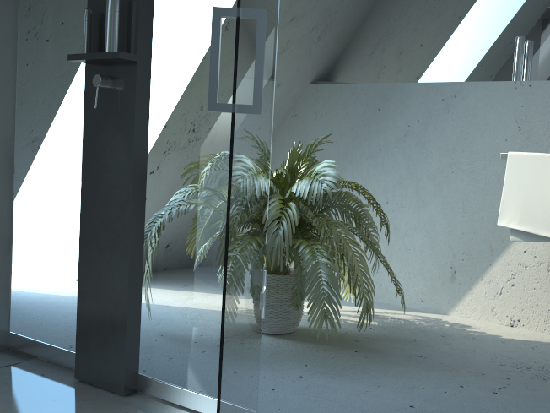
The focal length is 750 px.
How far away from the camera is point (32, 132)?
9.06 ft

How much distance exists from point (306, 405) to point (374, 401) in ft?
0.79

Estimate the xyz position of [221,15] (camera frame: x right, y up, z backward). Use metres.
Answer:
(-0.08, 0.28, -1.09)

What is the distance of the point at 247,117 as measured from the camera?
129cm

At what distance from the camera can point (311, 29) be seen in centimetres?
411

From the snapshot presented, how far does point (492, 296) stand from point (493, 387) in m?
1.16

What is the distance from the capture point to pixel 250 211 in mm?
1478

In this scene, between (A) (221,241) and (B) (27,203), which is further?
(B) (27,203)

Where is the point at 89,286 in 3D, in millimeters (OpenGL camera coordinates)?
(-612, -265, -2484)

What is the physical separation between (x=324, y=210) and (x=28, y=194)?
4.20 ft

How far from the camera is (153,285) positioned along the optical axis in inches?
93.9

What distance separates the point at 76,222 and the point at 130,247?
0.36 m

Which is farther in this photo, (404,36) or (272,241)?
(404,36)

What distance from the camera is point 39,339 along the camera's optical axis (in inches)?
109

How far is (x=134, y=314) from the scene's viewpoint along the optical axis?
7.87ft

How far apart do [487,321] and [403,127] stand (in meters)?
1.12

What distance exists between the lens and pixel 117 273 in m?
2.40

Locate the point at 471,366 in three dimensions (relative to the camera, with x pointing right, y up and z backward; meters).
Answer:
(0.78, -0.64, -2.95)

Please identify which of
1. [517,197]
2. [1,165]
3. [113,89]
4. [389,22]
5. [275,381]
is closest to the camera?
[113,89]

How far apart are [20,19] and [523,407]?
7.39ft

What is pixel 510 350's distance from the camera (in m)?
3.26

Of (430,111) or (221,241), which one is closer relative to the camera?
(221,241)

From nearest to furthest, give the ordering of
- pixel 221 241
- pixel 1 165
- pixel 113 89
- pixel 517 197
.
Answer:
pixel 221 241 → pixel 113 89 → pixel 1 165 → pixel 517 197
